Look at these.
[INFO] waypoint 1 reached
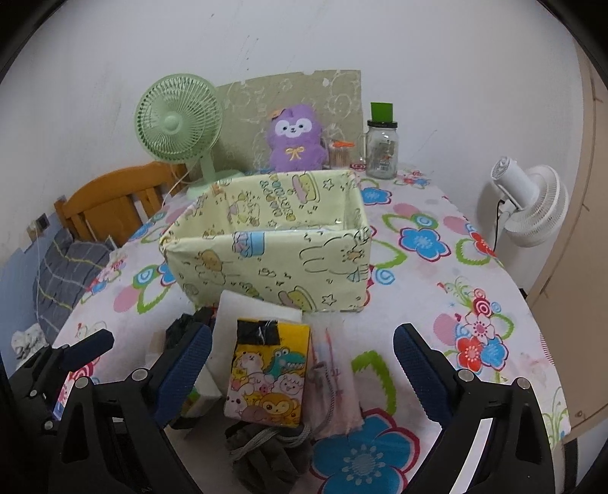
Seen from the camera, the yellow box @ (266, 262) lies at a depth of 0.195 m.
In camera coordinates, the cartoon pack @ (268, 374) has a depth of 0.140 m.
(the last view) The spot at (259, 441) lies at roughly 0.115 m from the camera.
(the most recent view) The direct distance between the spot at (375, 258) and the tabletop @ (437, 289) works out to 0.091 m.
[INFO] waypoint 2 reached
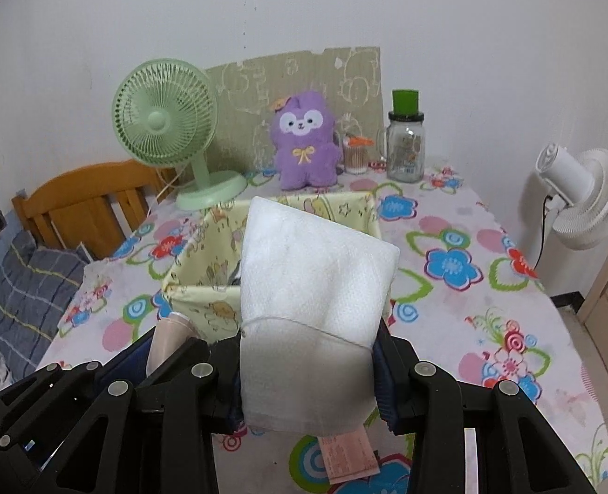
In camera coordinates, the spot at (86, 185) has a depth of 0.729 m.
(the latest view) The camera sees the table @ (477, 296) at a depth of 0.292 m.
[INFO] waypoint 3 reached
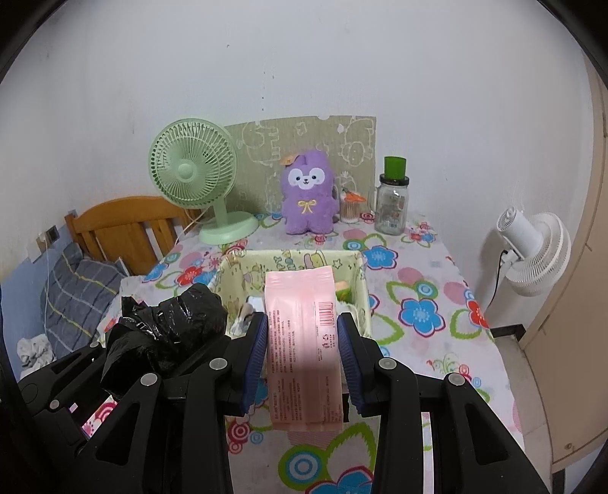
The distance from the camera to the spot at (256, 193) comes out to 0.683 m.
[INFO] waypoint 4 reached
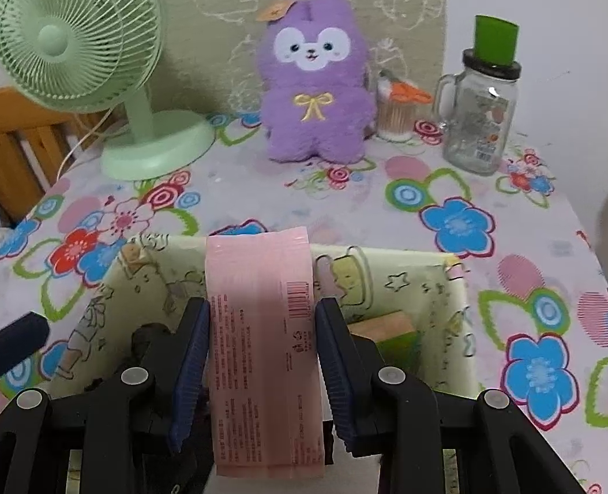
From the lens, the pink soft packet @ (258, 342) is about 0.116 m away.
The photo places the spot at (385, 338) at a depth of 0.192 m.
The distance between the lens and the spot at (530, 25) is 0.364 m.
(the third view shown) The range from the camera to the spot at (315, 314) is 0.120 m.
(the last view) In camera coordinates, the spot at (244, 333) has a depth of 0.117 m.
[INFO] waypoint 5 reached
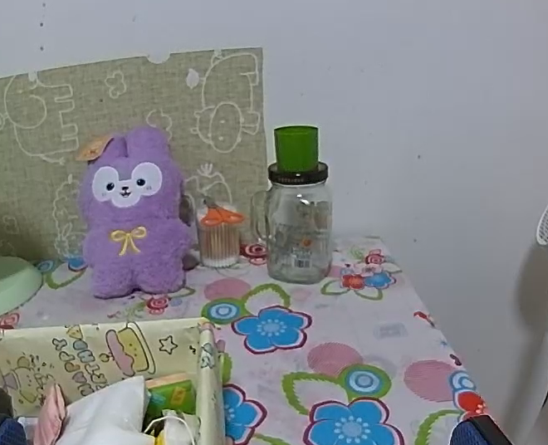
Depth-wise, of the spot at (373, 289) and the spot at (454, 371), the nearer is the spot at (454, 371).
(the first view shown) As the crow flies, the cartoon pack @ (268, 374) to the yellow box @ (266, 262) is 0.092 m.
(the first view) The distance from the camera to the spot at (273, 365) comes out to 0.143 m.
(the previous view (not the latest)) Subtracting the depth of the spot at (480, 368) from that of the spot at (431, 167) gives 0.176 m.
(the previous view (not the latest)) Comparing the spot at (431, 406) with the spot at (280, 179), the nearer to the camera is the spot at (431, 406).
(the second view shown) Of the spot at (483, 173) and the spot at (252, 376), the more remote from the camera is the spot at (483, 173).
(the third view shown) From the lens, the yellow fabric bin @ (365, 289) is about 0.257 m away.
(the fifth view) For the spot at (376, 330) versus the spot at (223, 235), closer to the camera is the spot at (376, 330).
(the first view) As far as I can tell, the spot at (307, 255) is 0.185 m from the camera.
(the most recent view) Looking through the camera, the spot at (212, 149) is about 0.710 m away.
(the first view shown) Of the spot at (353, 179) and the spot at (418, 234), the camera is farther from the spot at (418, 234).
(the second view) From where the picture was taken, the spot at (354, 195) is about 0.323 m away.
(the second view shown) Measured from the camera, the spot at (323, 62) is 0.544 m away.
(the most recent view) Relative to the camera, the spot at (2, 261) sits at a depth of 0.669 m.
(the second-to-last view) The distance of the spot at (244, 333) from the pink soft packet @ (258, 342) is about 0.006 m.
